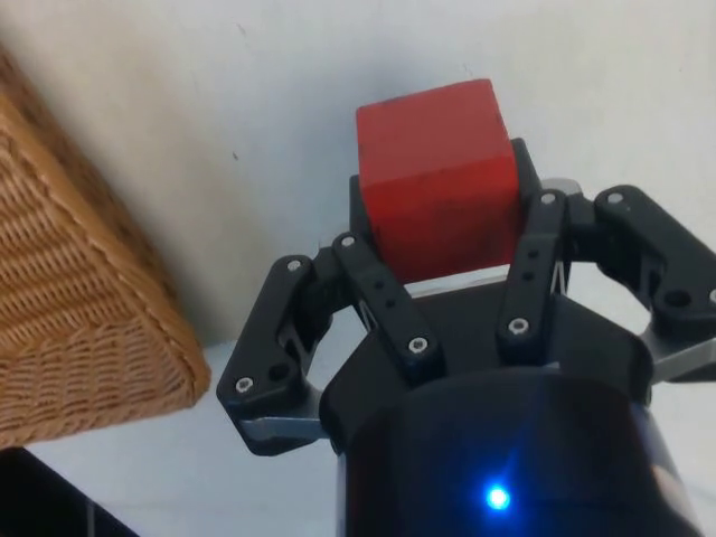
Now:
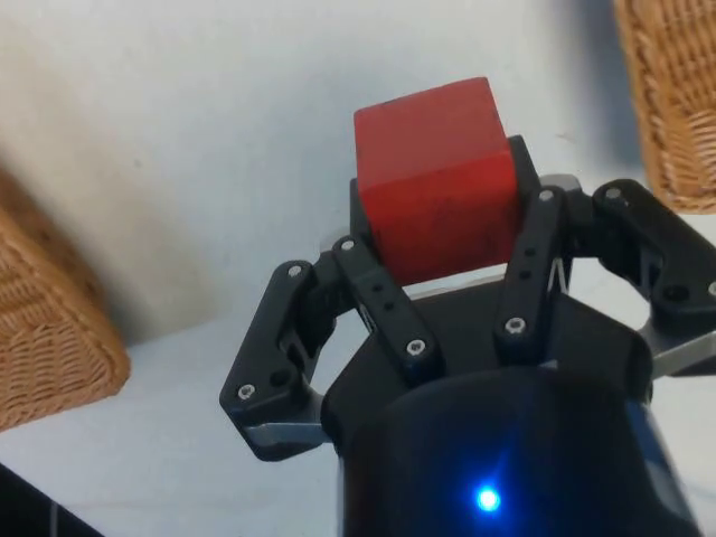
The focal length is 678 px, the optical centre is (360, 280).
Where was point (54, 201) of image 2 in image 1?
[134, 191]
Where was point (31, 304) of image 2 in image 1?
[97, 301]
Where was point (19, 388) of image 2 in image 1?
[78, 393]
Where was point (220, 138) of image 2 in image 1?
[333, 129]
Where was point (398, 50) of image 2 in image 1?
[558, 39]
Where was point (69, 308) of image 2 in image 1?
[153, 315]
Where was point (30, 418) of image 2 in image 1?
[91, 427]
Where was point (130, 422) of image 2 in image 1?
[184, 426]
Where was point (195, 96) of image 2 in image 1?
[312, 81]
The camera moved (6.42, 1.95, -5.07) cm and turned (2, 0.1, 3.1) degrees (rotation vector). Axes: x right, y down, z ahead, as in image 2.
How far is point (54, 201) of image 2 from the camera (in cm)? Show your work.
Match in image 1: (134, 191)
Lens distortion: small
With the camera's turn undone = (134, 191) rotated by (-2, -0.1, -3.1) degrees = (130, 227)
Parallax in x = 130 - 54 = 76 px
Pixels from centre = 130 - 360 = -230 px
Depth = (focal length · move right - pixels from centre · move ahead) / parallax = (678 · 6.42 - (-230) · (-5.07)) / 76 = (4352.76 - 1166.1) / 76 = 3186.66 / 76 = 41.9 cm
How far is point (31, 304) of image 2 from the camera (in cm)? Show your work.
Match in image 1: (97, 301)
Lens distortion: small
With the camera's turn undone = (97, 301) rotated by (-2, -0.1, -3.1) degrees = (97, 339)
Parallax in x = 97 - 31 = 66 px
Pixels from centre = 97 - 360 = -263 px
Depth = (focal length · move right - pixels from centre · move ahead) / parallax = (678 · 6.42 - (-263) · (-5.07)) / 66 = (4352.76 - 1333.41) / 66 = 3019.35 / 66 = 45.7 cm
